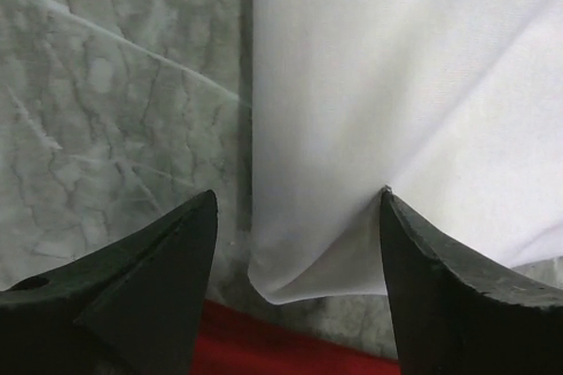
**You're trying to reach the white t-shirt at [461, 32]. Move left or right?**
right

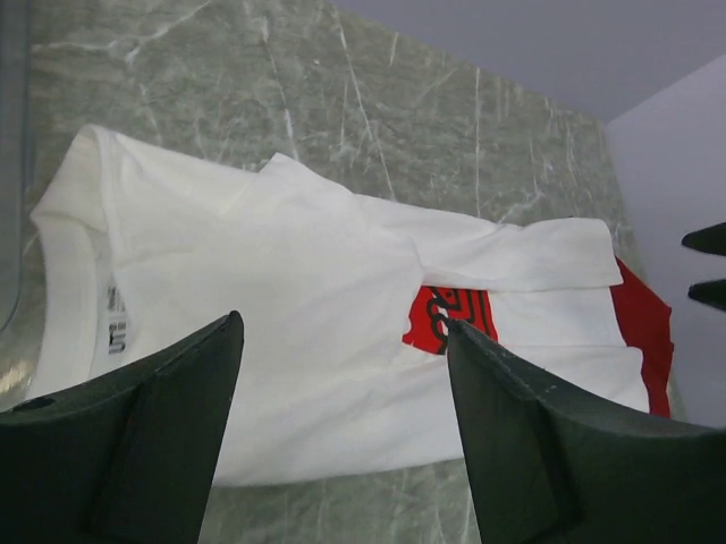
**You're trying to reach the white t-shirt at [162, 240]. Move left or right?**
left

